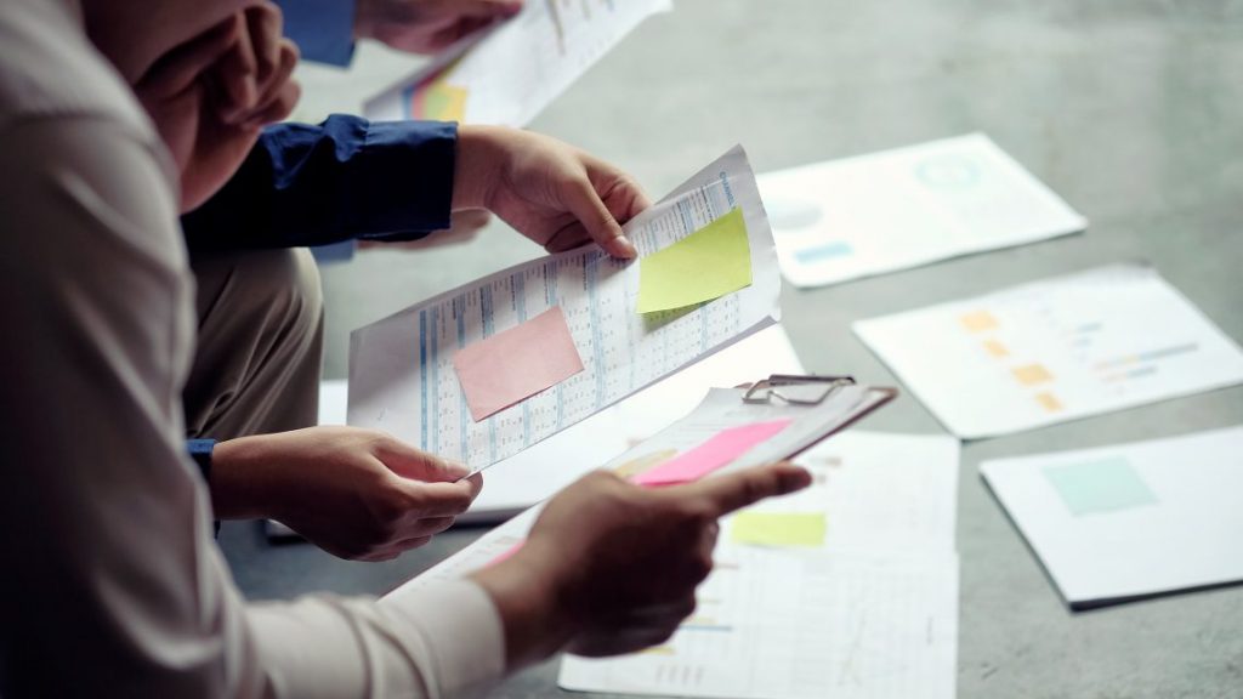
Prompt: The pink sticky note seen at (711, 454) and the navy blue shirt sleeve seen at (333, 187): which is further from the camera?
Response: navy blue shirt sleeve

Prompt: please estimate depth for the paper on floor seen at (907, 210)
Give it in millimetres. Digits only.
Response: 1952

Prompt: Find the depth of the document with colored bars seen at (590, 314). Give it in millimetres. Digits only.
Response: 1267

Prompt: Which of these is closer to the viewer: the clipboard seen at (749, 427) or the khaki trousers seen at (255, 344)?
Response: clipboard

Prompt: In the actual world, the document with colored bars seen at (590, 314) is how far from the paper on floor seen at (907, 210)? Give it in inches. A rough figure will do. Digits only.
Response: 30

